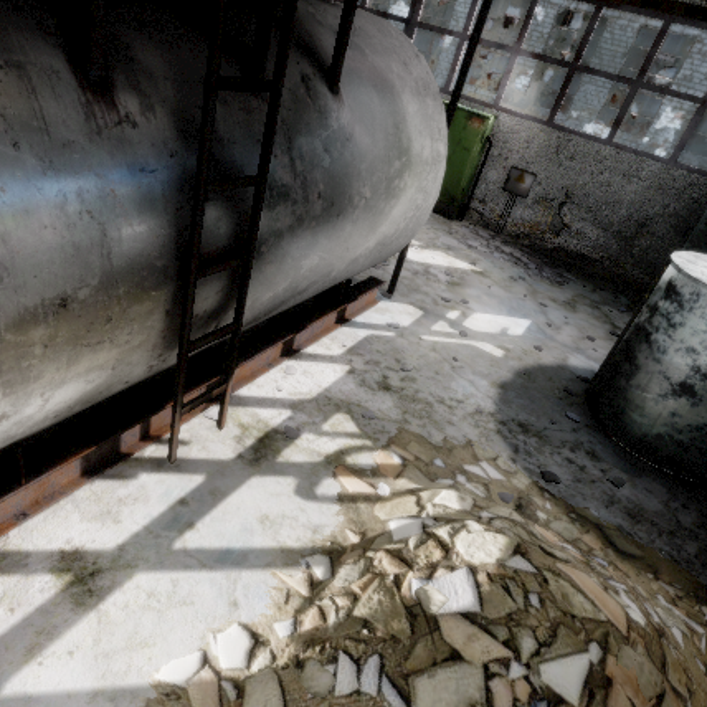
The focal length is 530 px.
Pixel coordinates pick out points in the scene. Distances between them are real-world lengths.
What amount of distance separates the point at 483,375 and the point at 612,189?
7.18m

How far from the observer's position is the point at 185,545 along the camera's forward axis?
159 inches

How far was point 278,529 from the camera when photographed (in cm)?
440

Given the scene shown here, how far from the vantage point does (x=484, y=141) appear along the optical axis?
12.6 metres

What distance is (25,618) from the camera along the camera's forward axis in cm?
331

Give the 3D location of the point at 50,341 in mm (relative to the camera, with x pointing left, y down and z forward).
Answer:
(1686, -69, 2844)

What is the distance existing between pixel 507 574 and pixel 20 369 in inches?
130

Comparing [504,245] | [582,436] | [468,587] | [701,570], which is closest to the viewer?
[468,587]

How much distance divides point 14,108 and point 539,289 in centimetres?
995

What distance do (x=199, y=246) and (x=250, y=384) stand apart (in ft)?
8.88

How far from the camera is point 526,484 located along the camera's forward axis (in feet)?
18.7

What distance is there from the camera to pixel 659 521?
5.83 m

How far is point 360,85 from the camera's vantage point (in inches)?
204

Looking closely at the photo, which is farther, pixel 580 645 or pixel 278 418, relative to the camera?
pixel 278 418

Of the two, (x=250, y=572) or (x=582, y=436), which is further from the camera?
(x=582, y=436)

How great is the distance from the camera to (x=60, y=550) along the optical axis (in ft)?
12.2

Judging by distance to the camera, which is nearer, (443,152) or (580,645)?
(580,645)

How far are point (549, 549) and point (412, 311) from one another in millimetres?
5053

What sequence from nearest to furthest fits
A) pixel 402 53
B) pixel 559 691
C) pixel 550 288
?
1. pixel 559 691
2. pixel 402 53
3. pixel 550 288

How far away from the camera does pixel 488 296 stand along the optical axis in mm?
9844

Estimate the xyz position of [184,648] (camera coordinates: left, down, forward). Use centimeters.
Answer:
(112, 194, 344)

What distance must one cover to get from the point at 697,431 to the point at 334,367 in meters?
4.26

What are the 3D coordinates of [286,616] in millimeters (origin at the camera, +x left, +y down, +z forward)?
(488, 1887, 3786)
